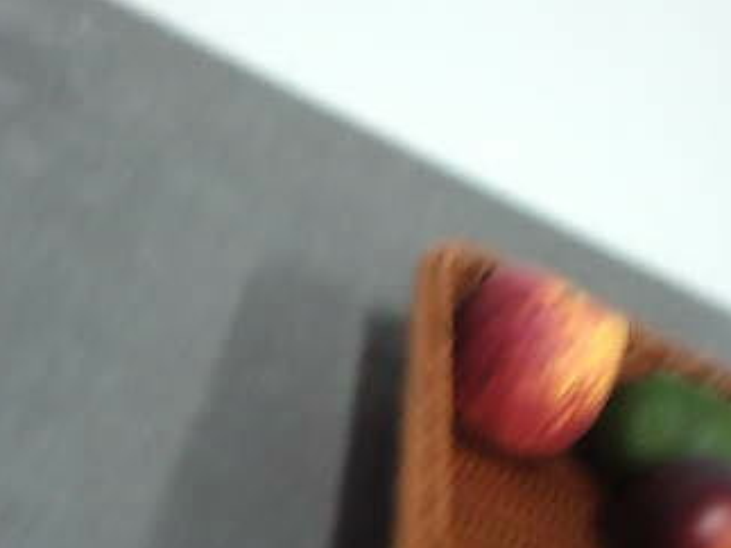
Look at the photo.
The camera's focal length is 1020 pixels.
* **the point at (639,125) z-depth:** 74.4cm
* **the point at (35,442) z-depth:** 32.4cm
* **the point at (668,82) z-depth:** 73.0cm
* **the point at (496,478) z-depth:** 41.5cm
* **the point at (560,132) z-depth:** 74.7cm
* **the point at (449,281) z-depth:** 43.4cm
